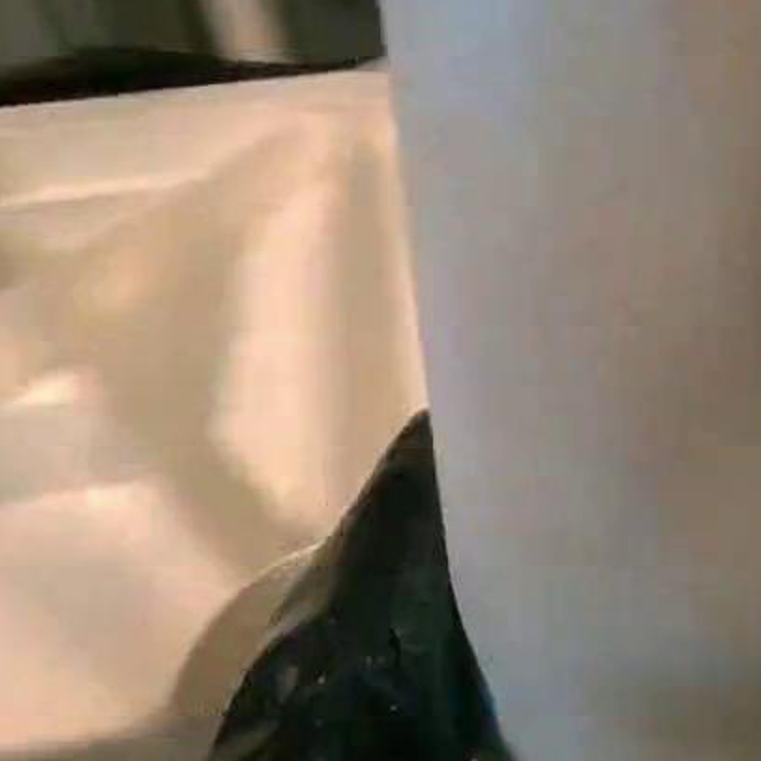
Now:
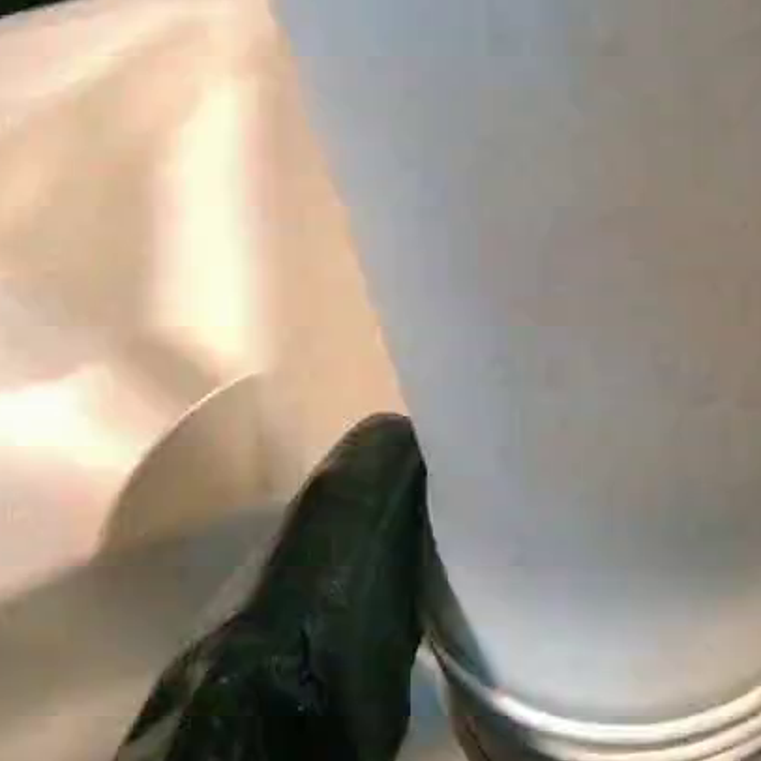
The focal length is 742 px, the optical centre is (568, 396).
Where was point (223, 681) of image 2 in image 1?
on the gripper
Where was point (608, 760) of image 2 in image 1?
out of view
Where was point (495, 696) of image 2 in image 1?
out of view
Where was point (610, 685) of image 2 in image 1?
out of view
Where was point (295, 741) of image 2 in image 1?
on the gripper
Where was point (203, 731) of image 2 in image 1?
on the gripper
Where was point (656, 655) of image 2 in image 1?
out of view
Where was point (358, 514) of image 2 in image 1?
on the gripper
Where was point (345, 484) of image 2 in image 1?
on the gripper
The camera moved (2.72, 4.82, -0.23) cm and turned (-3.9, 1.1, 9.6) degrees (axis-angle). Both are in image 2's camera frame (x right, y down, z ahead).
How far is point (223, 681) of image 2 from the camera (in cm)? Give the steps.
In image 1: it moves with the camera, so can't triangulate
Estimated depth ≈ 5.8 cm
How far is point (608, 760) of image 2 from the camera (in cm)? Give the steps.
In image 1: out of view, so can't triangulate
Estimated depth ≈ 7.7 cm
